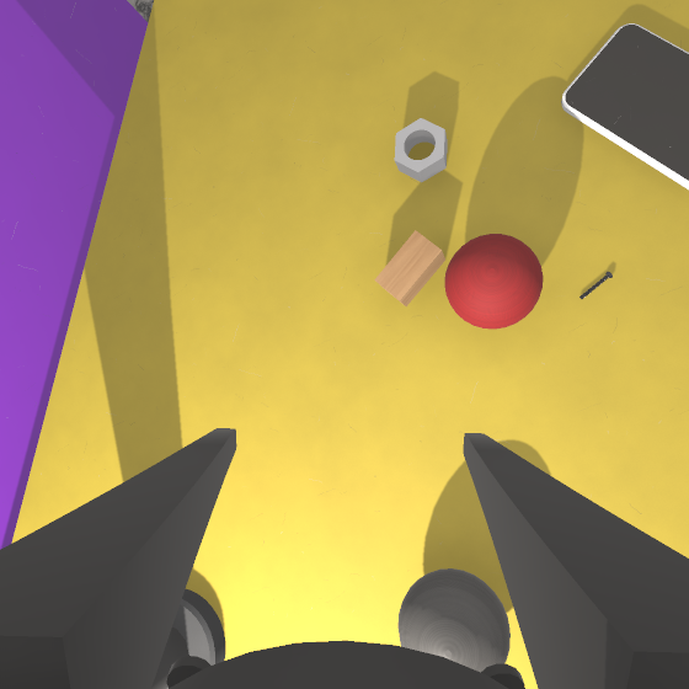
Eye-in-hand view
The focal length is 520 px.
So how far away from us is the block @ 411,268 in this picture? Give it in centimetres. ~39.2 centimeters.
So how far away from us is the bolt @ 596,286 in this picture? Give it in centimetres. ~37.9 centimeters.
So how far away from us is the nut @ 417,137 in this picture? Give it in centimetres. ~42.1 centimeters.
